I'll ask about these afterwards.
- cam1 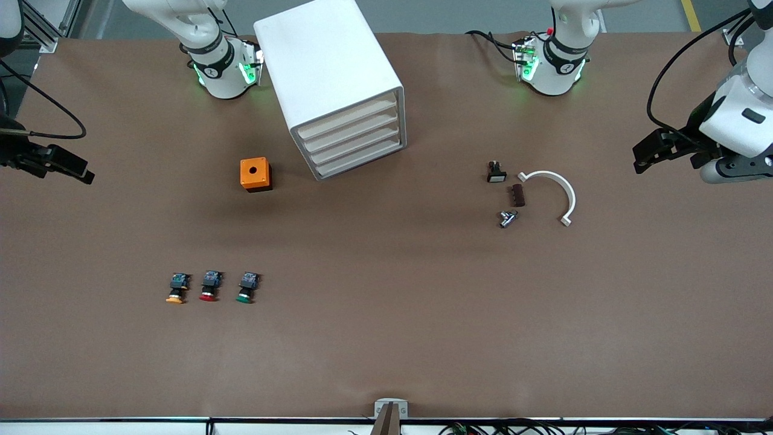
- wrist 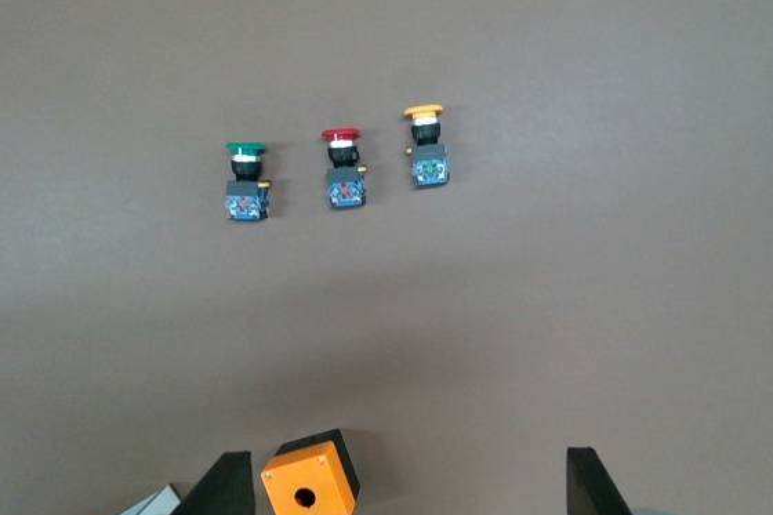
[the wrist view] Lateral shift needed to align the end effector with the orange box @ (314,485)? left by 11.9 cm
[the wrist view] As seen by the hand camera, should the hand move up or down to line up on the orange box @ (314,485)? down
